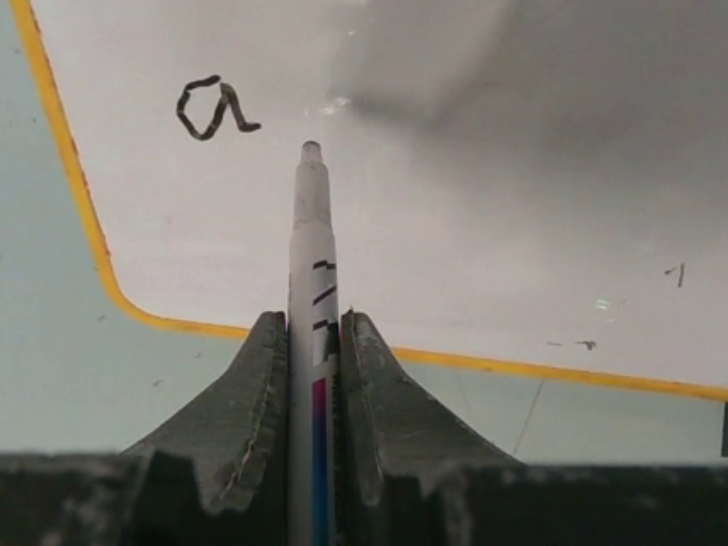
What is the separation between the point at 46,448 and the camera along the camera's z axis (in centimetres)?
29.2

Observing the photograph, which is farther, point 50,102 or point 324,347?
point 50,102

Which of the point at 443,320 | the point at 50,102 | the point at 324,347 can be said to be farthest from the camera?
the point at 443,320

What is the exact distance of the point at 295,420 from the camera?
4.49 inches

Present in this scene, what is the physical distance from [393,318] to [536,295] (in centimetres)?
4.9

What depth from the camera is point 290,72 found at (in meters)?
0.190

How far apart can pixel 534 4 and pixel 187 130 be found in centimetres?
10.1

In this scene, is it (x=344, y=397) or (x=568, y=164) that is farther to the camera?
(x=568, y=164)

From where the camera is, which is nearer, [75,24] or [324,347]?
[324,347]

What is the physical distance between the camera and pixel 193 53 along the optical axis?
7.49 inches

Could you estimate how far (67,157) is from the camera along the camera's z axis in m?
0.222

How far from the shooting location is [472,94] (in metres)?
0.186

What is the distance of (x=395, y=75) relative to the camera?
186 millimetres

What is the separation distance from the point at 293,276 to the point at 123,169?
96 millimetres

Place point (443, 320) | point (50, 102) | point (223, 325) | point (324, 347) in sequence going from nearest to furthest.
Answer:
1. point (324, 347)
2. point (50, 102)
3. point (443, 320)
4. point (223, 325)

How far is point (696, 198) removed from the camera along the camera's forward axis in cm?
19.8

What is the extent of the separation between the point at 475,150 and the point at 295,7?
6.1cm

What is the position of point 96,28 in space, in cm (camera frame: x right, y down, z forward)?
(-7.2, -6.6, 18.9)

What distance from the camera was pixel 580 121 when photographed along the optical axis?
0.613ft

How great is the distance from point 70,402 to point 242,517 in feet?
0.859

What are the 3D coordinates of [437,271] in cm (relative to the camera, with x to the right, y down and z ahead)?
(2.3, -0.1, 23.2)

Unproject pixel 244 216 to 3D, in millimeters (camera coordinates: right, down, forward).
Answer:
(-38, -18, 228)

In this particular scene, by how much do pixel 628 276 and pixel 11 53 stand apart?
268 millimetres
